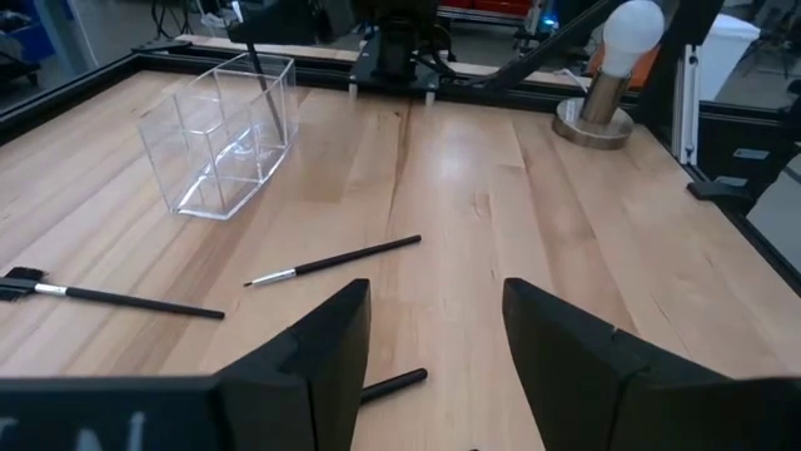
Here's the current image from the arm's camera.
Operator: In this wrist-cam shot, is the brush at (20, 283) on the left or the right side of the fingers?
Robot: left
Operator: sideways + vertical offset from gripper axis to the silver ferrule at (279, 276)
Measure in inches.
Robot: left 3.9 inches, then down 2.9 inches
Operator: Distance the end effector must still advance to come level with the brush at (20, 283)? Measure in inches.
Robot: 5.3 inches
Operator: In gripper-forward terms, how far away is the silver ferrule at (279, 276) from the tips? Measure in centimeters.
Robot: 16.2 centimeters
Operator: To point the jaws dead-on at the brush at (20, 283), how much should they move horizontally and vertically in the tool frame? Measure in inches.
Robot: left 10.2 inches, then down 2.6 inches
